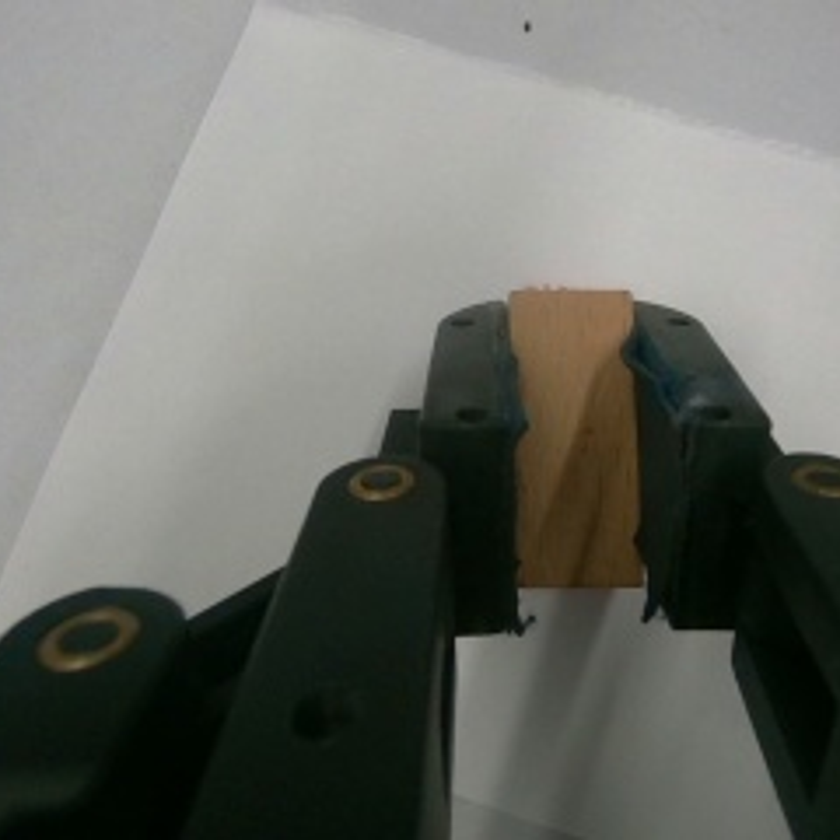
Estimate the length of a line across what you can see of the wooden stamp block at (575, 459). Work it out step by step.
Actual size ≈ 3.9 cm
Endpoints: (569, 287), (581, 584)
Size in pixels = √((581 - 569)² + (584 - 287)²) = 297 px
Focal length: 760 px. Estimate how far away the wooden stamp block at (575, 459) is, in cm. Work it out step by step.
Distance from the camera = focal length · actual size / size in pixels = 760 · 3.9 / 297 = 10.0 cm
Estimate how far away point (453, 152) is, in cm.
11.9
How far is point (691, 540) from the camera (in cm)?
8.5
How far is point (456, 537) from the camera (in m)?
0.084
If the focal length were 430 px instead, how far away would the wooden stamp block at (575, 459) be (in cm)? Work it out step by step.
Distance from the camera = focal length · actual size / size in pixels = 430 · 3.9 / 297 = 5.6 cm
